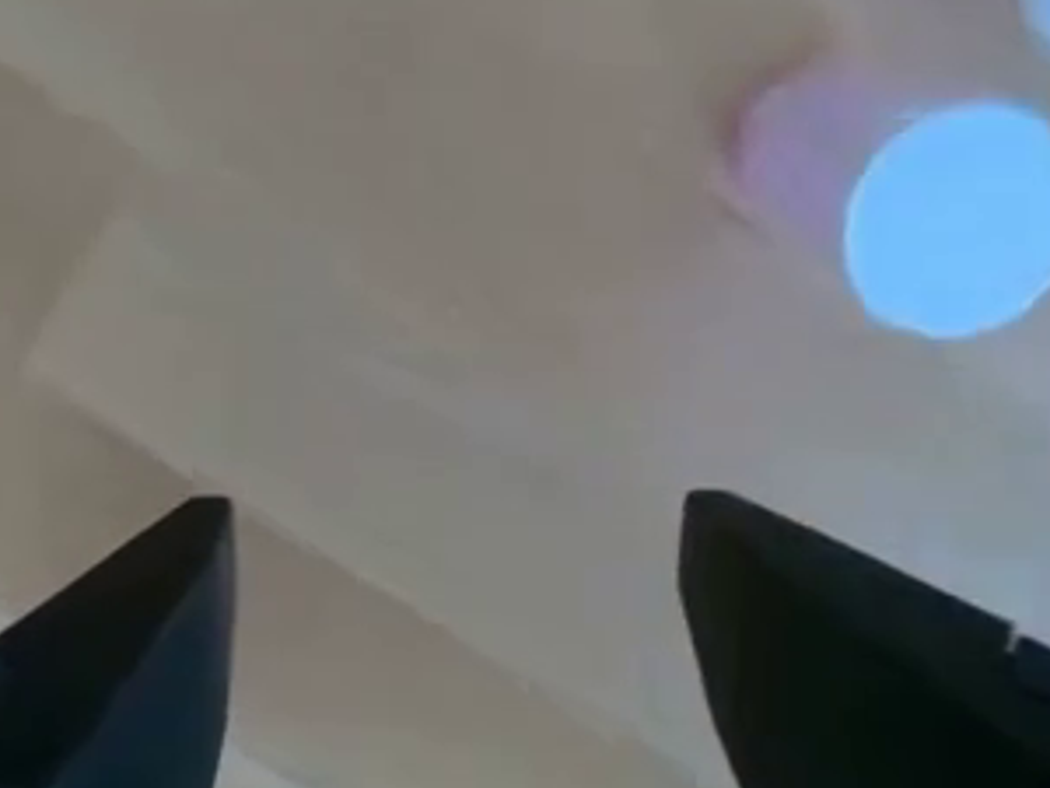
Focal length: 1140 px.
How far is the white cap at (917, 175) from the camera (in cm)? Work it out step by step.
Actual size ~ 2.6 cm
Edges: (841, 267), (985, 95)
Apparent size = sqrt((985 - 841)**2 + (267 - 95)**2) = 224 px
Depth = focal length * actual size / apparent size = 1140 * 2.6 / 224 = 13.2 cm
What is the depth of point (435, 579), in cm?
22.0
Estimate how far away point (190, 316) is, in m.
0.206
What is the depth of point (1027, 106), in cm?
18.2
